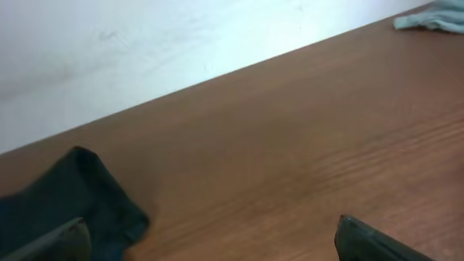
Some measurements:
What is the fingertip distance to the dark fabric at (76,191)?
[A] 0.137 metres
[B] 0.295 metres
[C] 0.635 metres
B
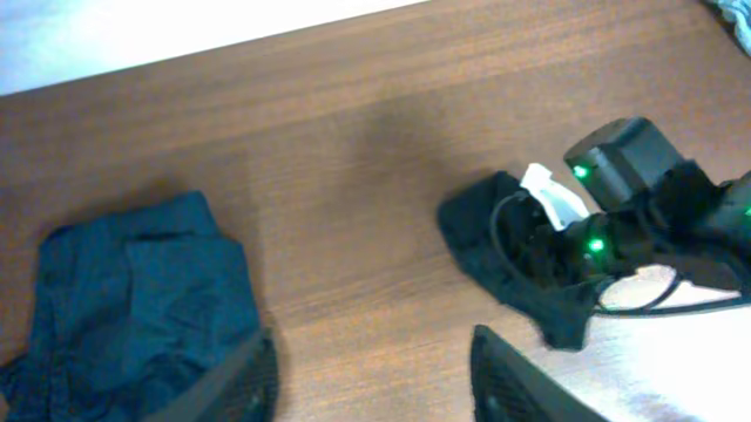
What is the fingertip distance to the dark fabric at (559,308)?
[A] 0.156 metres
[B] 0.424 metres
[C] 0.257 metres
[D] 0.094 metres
B
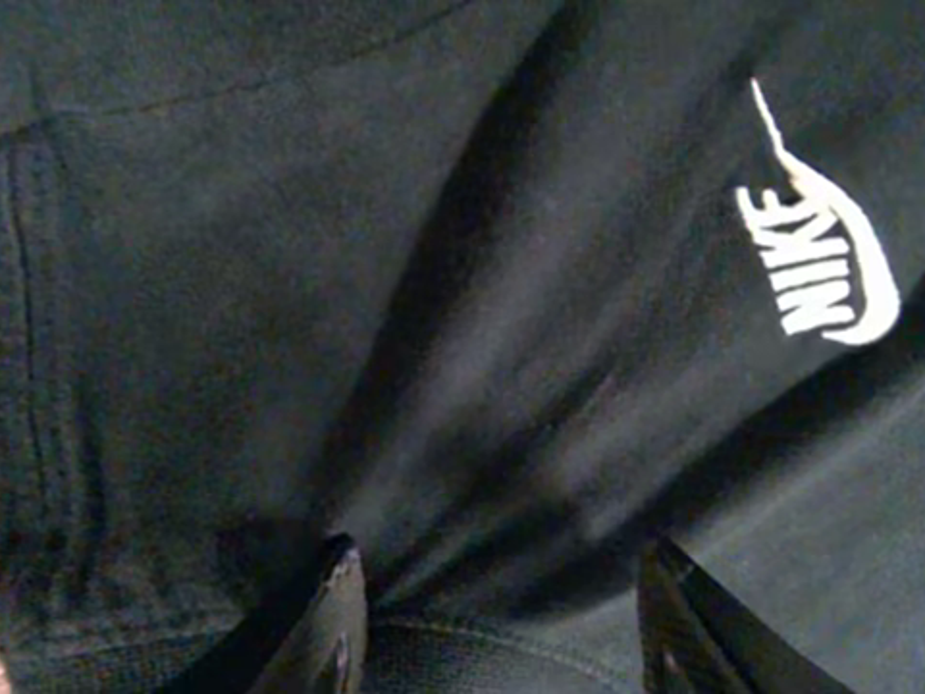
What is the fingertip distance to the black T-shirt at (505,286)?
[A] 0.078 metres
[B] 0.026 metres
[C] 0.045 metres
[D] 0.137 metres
C
